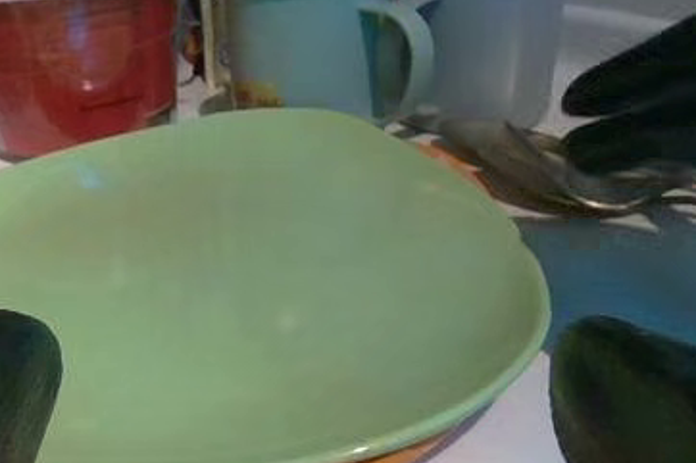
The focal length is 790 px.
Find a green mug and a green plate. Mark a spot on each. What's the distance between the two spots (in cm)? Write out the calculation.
Green mug: pixel (322, 35), depth ~ 33.6 cm
Green plate: pixel (177, 250), depth ~ 26.2 cm
Gap in the image plane ~ 11.1 cm
Depth gap = 33.6 - 26.2 = 7.4 cm
Total distance = sqrt(gap in the image plane**2 + depth gap**2) = sqrt(11.1**2 + 7.4**2) = 13.3 cm
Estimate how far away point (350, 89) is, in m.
0.345
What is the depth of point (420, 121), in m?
0.368
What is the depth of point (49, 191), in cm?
29.1
